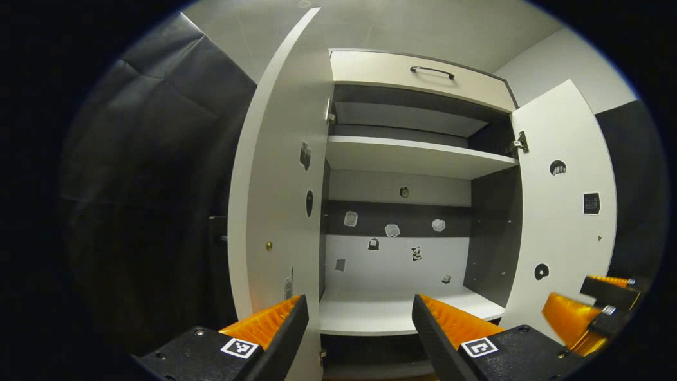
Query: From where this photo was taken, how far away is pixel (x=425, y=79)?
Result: I'd say 380 millimeters.
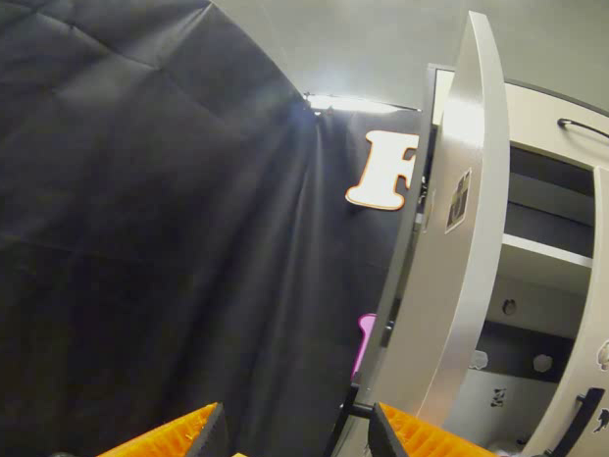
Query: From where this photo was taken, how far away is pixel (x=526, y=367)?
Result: I'd say 478 millimeters.
